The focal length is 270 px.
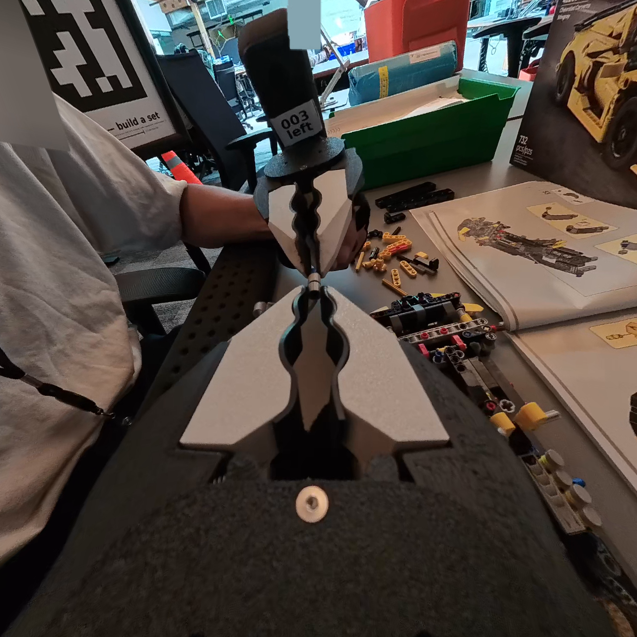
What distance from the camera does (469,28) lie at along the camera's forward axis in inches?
115.73

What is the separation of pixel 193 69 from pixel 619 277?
1.669m

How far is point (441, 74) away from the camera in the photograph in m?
0.967

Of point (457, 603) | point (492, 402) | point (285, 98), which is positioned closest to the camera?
point (457, 603)

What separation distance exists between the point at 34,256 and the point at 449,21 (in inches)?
58.42

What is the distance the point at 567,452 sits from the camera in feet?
0.565

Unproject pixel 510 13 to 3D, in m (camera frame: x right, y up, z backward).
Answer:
(1.885, 2.975, -2.646)

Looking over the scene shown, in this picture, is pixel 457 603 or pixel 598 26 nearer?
pixel 457 603

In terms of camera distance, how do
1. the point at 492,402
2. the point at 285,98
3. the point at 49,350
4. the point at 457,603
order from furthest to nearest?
the point at 49,350, the point at 285,98, the point at 492,402, the point at 457,603

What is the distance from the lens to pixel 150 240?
0.394m

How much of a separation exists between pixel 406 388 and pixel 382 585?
0.045m

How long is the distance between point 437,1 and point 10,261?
1.467 metres

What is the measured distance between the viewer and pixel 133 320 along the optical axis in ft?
1.723

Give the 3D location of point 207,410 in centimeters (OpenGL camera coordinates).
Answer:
(-2.9, -2.4, -7.1)

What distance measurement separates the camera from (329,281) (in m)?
0.348

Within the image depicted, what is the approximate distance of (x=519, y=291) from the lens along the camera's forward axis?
25.0cm

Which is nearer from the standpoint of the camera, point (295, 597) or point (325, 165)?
point (295, 597)

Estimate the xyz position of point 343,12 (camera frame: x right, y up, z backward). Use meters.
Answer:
(0.340, 3.998, -3.535)

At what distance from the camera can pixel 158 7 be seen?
464.6 centimetres

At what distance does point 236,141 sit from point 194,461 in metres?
1.290

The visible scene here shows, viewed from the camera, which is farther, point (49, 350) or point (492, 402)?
point (49, 350)

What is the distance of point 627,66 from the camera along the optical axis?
285mm

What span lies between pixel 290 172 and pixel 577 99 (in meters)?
0.396
